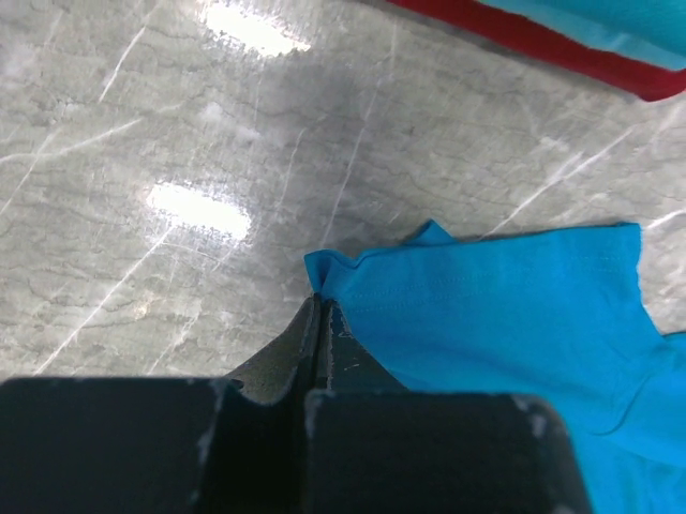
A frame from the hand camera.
[request] Point (29,265) or point (429,377), farther from camera?
[a] point (29,265)
[b] point (429,377)
[reply] [b]
[request] From where this photo was taken, how far away is point (495,270)?
[a] 194mm
[b] 89mm
[reply] [a]
[request] Who's closer to the camera, point (463,200) or point (245,29)?
[a] point (463,200)
[b] point (245,29)
[reply] [b]
[request] how far apart point (611,109) and point (245,29)
[a] 148mm
[b] 75mm
[reply] [a]
[request] Give me the range from the camera to point (611,109).
[a] 171mm
[b] 97mm
[c] 301mm
[reply] [a]
[request] What is the direct line distance between point (429,377) and point (463,200)?
[a] 147mm
[b] 92mm
[reply] [b]
[request] Looking at this photo, what's the depth of point (17,342)?
[a] 313mm
[b] 187mm
[reply] [b]
[request] How far apart are point (495,270) and point (29,265) in real space, point to point?
[a] 79mm
[b] 127mm
[c] 203mm
[reply] [c]
